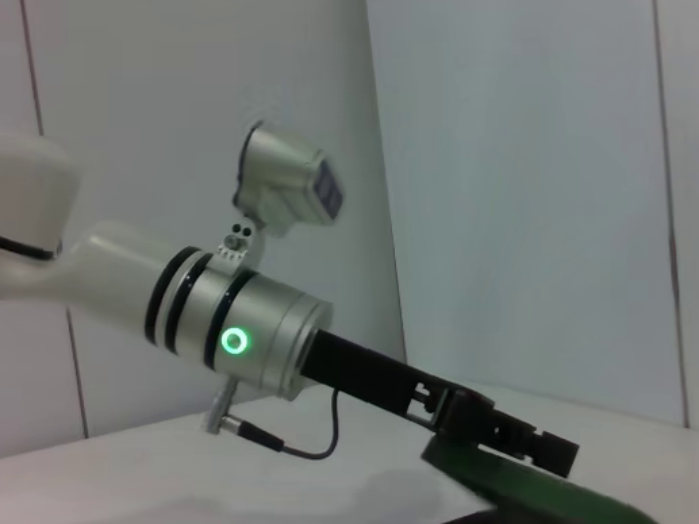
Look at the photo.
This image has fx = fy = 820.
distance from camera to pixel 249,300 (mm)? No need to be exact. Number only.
404
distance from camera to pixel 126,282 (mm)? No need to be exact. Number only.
404
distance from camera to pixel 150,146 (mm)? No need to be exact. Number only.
810
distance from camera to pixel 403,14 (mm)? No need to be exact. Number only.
843
